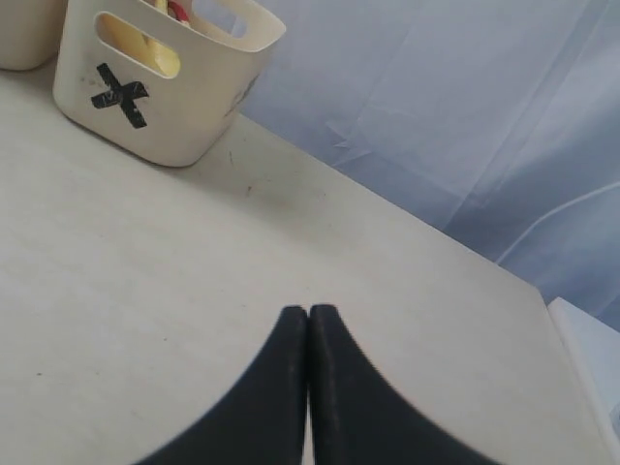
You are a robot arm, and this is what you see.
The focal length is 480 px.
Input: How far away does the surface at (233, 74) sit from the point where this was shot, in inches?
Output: 17.3
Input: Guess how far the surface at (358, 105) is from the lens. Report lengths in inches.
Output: 30.2
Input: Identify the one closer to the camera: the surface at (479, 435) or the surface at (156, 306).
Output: surface at (156, 306)
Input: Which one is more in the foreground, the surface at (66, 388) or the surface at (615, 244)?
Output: surface at (66, 388)
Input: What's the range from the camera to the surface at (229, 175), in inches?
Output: 20.8
